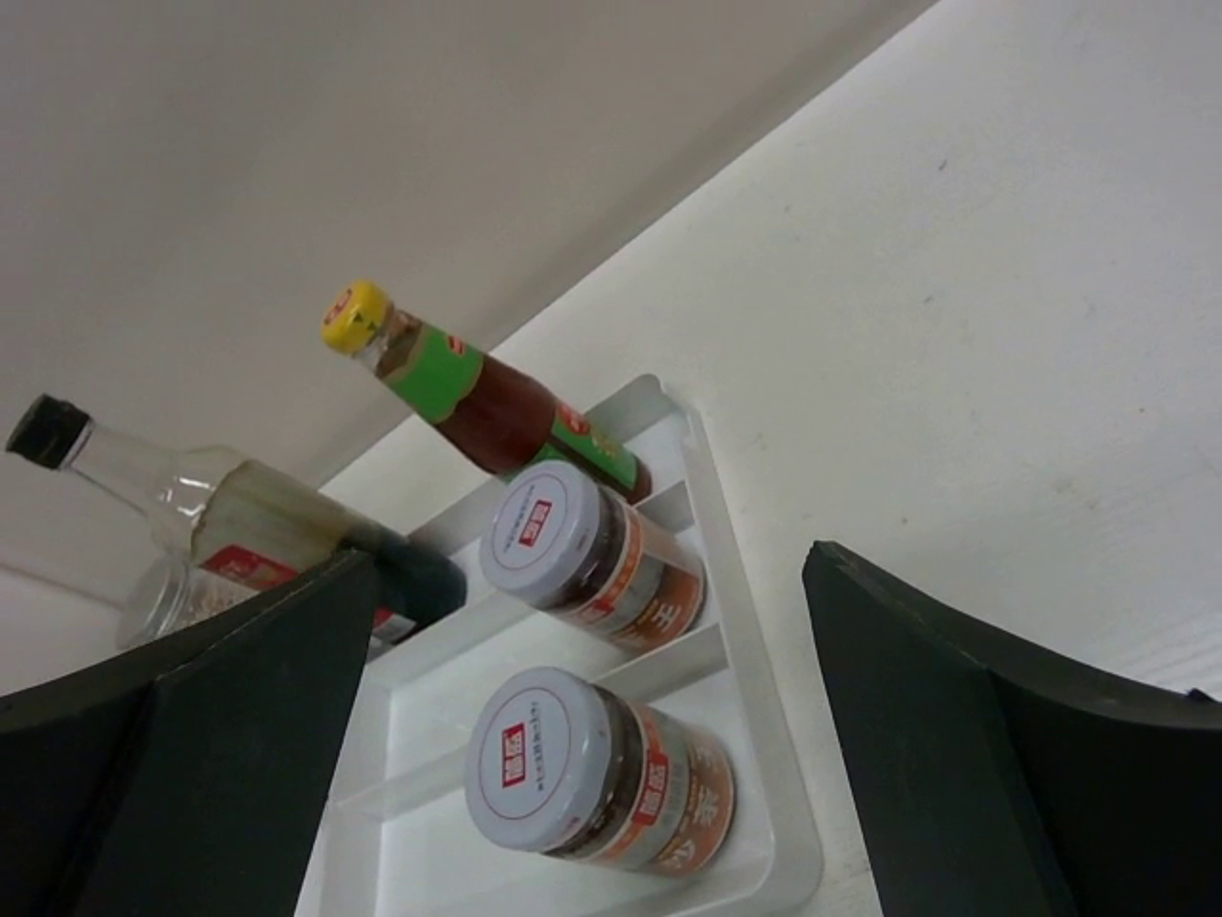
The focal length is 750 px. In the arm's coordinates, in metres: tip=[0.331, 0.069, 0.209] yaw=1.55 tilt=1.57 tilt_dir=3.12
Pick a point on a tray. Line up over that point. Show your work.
Tray: pixel (401, 851)
Where the gripper would land: (952, 782)
Offset right in the picture ≈ -0.301 m
Offset up in the picture ≈ 0.023 m (measured in the arm's xy plane; from this camera angle, the point appears below the landing spot)
Picture right, in the arm's axes = (cos(yaw), sin(yaw)) = (cos(1.55), sin(1.55)) = (0.021, 1.000)
Picture up, in the arm's axes = (-sin(yaw), cos(yaw)) = (-1.000, 0.021)
Move = offset right * picture right + offset up * picture up = -0.301 * (0.021, 1.000) + 0.023 * (-1.000, 0.021) = (-0.029, -0.301) m
Target = tip + move = (0.331, 0.069) + (-0.029, -0.301) = (0.302, -0.232) m
Length of the move = sqrt((-0.029)^2 + (-0.301)^2) = 0.302 m
Already lined up (within 0.02 m)? 0.302 >= 0.02, so no
